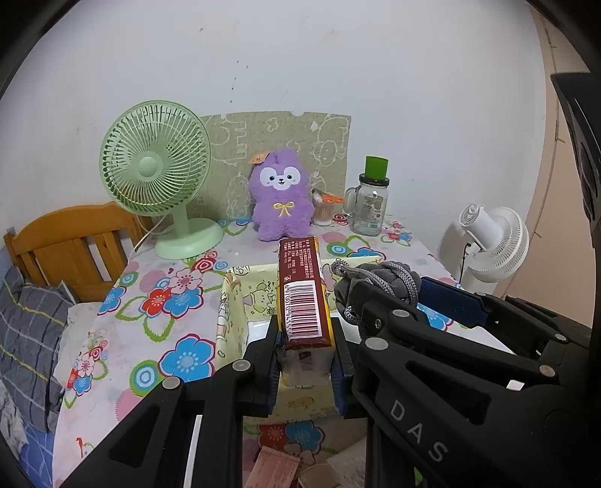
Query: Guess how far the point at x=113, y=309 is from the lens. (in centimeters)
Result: approximately 30.3 centimeters
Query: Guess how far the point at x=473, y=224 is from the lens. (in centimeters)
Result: approximately 56.5 centimeters
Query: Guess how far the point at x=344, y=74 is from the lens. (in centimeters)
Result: approximately 43.1 centimeters
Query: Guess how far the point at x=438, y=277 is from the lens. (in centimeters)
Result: approximately 41.2 centimeters
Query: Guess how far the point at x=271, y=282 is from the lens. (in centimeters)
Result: approximately 27.0 centimeters
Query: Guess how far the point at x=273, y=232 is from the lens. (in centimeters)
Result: approximately 49.2 centimeters
